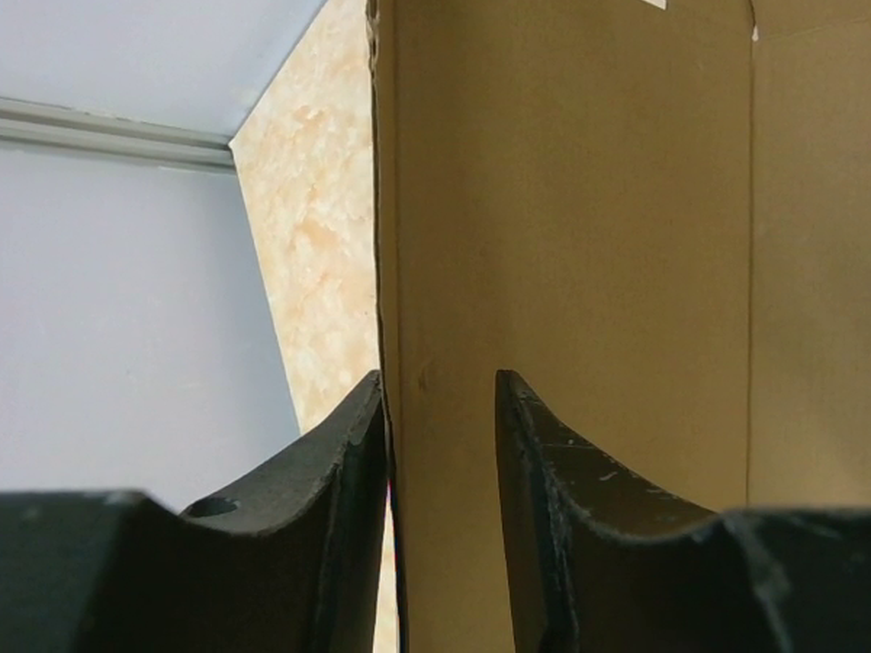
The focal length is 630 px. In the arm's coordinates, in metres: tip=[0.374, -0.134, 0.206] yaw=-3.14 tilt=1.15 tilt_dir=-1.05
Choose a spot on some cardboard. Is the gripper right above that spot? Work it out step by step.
Cardboard: pixel (712, 199)
Going straight down, the gripper lands at: (444, 386)
Gap right in the picture ≈ -0.001 m
Gap up in the picture ≈ 0.066 m
Picture right, in the arm's axes = (cos(yaw), sin(yaw)) = (cos(-3.14), sin(-3.14)) = (-1.000, -0.002)
Picture up, in the arm's axes = (-sin(yaw), cos(yaw)) = (0.002, -1.000)
Move = gap right · picture right + gap up · picture up = -0.001 · (-1.000, -0.002) + 0.066 · (0.002, -1.000) = (0.001, -0.066) m
New position = tip + move = (0.374, -0.134) + (0.001, -0.066) = (0.375, -0.200) m
Length of the move = √(0.001² + (-0.066)²) = 0.066 m
Lined up (within 0.02 m)? 0.066 ≥ 0.02, so no
